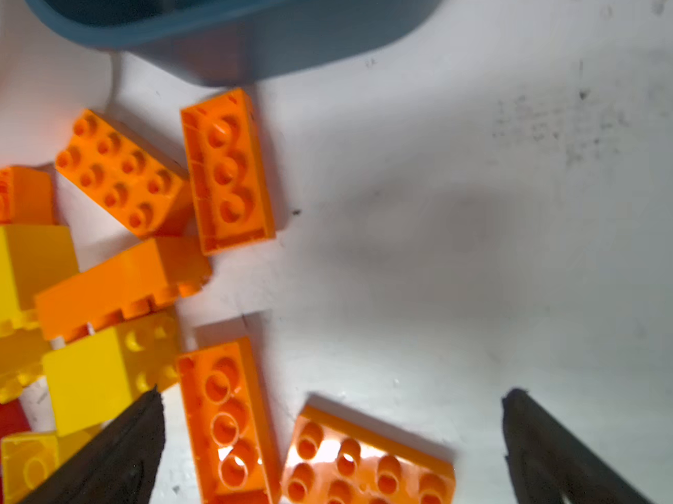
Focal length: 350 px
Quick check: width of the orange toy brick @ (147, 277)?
0.025 m
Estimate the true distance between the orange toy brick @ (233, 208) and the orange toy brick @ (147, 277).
0.043 m
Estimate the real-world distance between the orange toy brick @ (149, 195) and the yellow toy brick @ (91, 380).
0.073 m
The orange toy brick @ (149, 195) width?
0.031 m
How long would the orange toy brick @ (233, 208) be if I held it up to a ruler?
0.064 m
